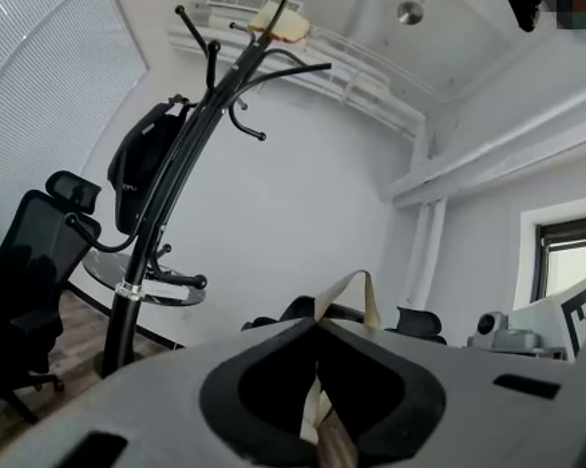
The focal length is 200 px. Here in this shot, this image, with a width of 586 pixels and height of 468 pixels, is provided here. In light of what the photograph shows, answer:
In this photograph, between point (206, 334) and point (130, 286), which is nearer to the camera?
point (130, 286)

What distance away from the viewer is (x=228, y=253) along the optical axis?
168.9cm

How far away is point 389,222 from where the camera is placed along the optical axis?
1.854 meters

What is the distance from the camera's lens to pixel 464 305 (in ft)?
3.513

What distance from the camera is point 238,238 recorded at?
5.608ft

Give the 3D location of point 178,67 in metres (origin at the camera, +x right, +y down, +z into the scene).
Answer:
(-1.385, -1.893, 1.766)

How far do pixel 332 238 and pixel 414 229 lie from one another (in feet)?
2.879

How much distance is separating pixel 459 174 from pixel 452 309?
0.966m

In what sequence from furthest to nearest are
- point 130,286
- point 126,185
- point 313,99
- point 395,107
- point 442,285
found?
point 313,99 → point 395,107 → point 442,285 → point 126,185 → point 130,286

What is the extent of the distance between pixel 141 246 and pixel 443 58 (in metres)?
2.559

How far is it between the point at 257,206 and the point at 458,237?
1.694 metres

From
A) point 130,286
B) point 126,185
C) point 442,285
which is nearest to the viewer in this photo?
point 130,286

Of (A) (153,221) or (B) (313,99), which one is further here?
(B) (313,99)

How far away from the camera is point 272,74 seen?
33.5cm

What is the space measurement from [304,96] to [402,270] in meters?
2.112

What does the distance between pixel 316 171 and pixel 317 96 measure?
944 mm

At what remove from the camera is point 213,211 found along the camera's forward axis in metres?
1.718

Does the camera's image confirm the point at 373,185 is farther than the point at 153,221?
Yes

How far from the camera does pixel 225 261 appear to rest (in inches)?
66.14

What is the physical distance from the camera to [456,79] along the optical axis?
1330mm

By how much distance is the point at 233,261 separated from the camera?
168.4 cm

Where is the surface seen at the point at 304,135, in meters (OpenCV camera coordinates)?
(0.102, -0.985, 1.879)

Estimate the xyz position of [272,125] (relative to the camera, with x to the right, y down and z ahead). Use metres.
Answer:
(-0.225, -1.094, 1.868)
